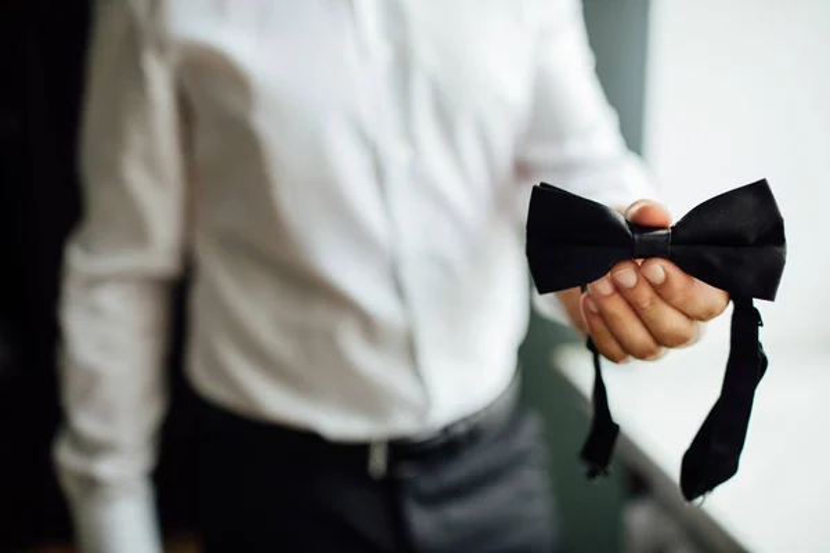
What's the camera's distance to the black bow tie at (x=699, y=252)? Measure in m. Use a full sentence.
Measured from the camera, the black bow tie at (x=699, y=252) is 0.398 m away.
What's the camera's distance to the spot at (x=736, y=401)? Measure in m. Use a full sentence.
Measured from the camera, the spot at (x=736, y=401) is 0.418 m away.
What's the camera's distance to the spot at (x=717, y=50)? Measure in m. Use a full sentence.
Measured from the camera, the spot at (x=717, y=50) is 0.473 m away.
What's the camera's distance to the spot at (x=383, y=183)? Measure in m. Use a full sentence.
Measured from the camera, the spot at (x=383, y=183) is 0.571 m away.
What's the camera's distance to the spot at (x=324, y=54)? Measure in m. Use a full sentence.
Measured from the camera, the spot at (x=324, y=54) is 0.557 m away.
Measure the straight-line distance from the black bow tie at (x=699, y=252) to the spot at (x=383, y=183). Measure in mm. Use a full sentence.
A string stretched from the black bow tie at (x=699, y=252) to the spot at (x=383, y=183) would measure 232 mm.
